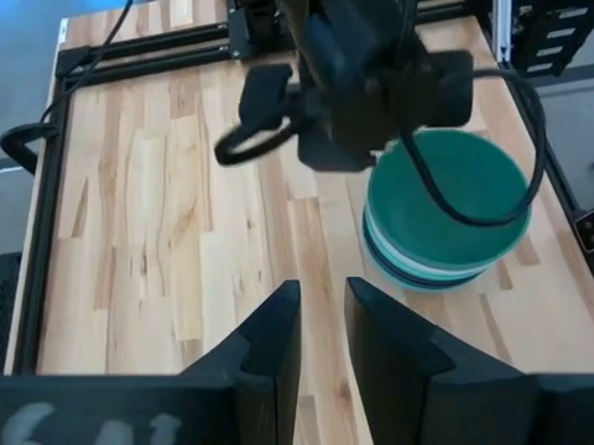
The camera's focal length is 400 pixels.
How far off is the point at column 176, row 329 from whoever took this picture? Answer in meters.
0.522 m
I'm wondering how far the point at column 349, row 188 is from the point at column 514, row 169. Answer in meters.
0.234 m
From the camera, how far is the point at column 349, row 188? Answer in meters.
0.585 m
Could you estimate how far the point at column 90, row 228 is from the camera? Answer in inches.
23.4 in
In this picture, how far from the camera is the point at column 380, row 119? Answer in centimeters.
24.0 cm
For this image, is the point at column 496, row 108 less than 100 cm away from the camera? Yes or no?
Yes
